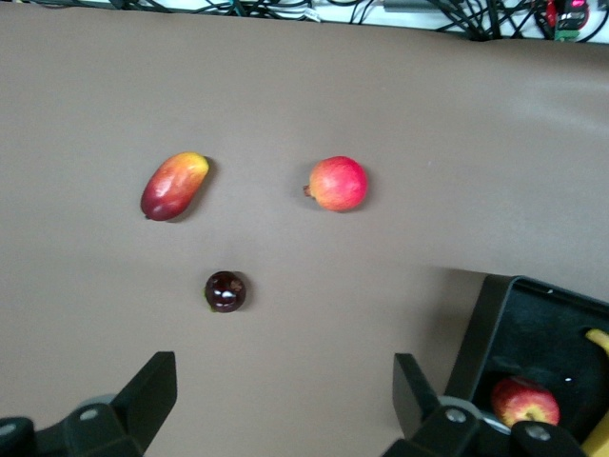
end effector tip to the box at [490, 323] distance: 36.9 centimetres
the apple offset from gripper (L/R): 28.1 centimetres to the right
the apple distance to camera: 46.3 centimetres
wrist cam up-down from the gripper axis to the apple: 17.6 centimetres down
